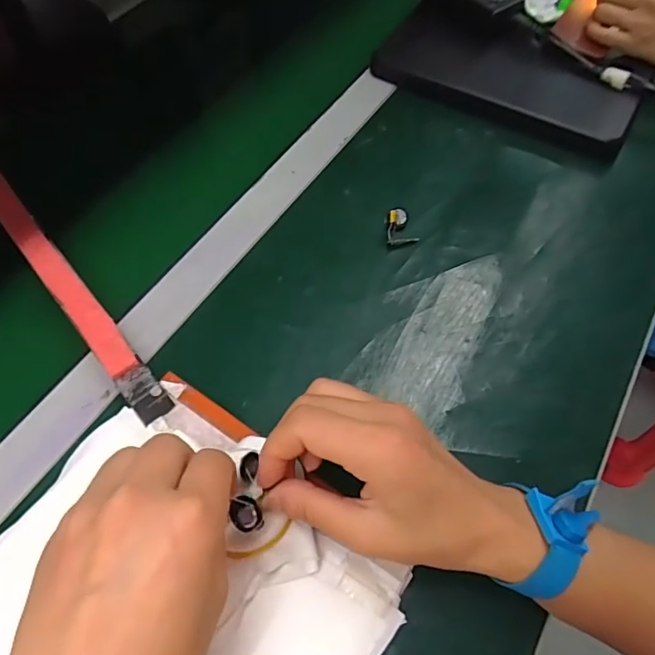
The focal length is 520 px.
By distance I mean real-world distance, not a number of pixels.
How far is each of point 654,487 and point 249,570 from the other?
38.68 inches

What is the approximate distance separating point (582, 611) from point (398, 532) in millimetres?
123

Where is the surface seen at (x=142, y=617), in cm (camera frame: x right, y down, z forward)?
(-6.5, 10.2, 18.2)

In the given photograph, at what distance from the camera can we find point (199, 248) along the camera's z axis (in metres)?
0.425

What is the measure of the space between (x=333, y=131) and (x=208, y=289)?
0.670 ft

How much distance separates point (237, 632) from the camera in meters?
0.278

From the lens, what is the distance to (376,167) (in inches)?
18.55

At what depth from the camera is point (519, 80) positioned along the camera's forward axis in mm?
507

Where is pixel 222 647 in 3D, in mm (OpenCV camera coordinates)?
(-56, 169, 274)

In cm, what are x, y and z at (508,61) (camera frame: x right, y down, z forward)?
(18.0, -26.4, 51.5)

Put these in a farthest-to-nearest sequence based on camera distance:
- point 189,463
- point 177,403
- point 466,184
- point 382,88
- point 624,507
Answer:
point 624,507 > point 382,88 > point 466,184 > point 177,403 > point 189,463

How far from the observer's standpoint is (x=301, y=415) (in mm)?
249

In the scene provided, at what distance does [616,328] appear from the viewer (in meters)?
0.381

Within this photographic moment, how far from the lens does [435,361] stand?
36.9 cm

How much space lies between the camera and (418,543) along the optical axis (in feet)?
0.802

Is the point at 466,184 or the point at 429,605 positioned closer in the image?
the point at 429,605

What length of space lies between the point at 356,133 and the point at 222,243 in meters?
0.174

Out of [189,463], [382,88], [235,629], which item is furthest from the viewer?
[382,88]

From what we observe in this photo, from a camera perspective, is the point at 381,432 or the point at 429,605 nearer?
the point at 381,432

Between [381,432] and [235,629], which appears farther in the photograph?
[235,629]

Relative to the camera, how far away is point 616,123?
46.3cm

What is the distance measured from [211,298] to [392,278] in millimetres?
142

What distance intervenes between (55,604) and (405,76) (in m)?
0.516
